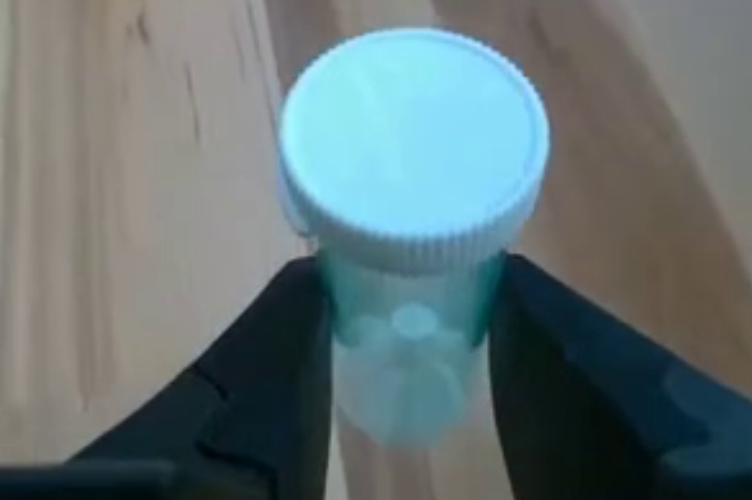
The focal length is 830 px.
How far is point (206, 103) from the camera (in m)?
0.220
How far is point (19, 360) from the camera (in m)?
0.194
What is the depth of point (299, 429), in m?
0.073
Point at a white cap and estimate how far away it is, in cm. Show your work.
Position in the image: (411, 126)
Edges: (281, 151), (547, 151)
Size in the image = 547 - 281 = 266 px
True size ≈ 2.5 cm
Depth = focal length · true size / size in the image = 830 · 2.5 / 266 = 7.8 cm
